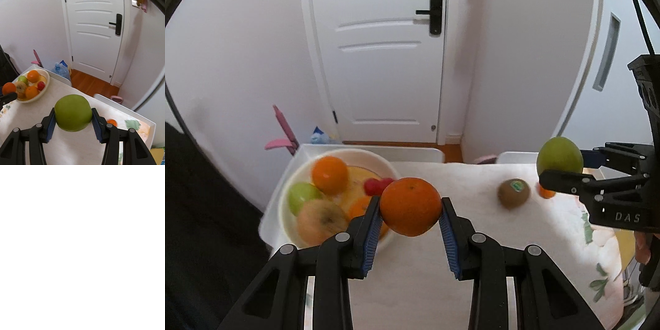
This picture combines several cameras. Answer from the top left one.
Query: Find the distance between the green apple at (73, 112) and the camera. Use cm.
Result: 9.3 cm
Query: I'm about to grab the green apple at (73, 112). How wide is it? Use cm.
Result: 5.0 cm
